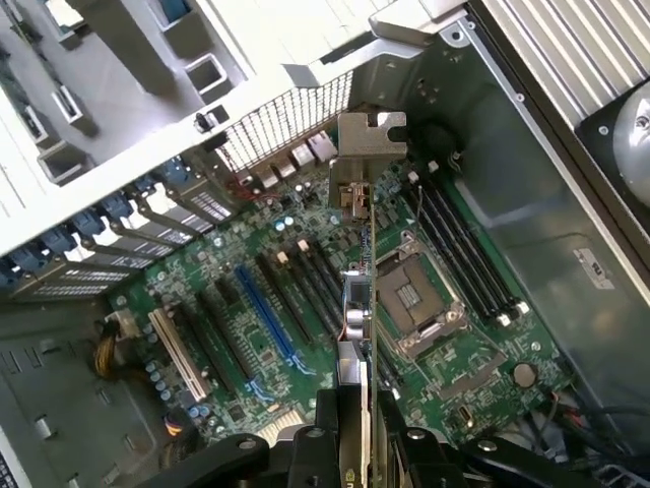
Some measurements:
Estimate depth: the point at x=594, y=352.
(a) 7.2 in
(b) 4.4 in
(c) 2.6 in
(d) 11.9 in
(d)
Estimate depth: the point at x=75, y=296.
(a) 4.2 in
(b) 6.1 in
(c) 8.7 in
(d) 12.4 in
(d)
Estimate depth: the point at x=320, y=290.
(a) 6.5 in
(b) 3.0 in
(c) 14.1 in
(c)
